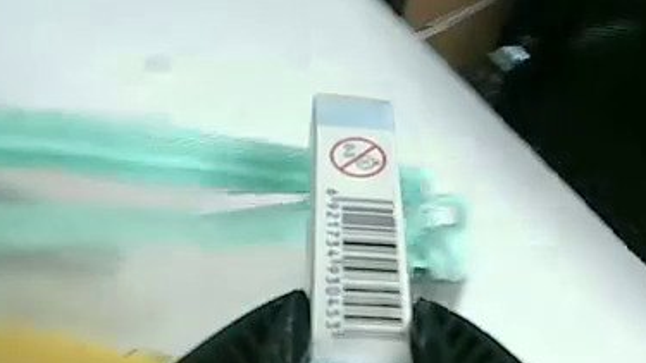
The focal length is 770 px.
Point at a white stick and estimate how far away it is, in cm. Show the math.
Position in the image: (360, 236)
Endpoints: (310, 261), (404, 264)
Apparent span = √((404 − 310)² + (264 − 261)²) = 94 px
Real span ≈ 1.8 cm
Depth = focal length × real span ÷ apparent span = 770 × 1.8 ÷ 94 = 14.7 cm
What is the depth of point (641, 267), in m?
0.564
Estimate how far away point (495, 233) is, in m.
0.528
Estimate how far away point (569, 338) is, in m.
0.495
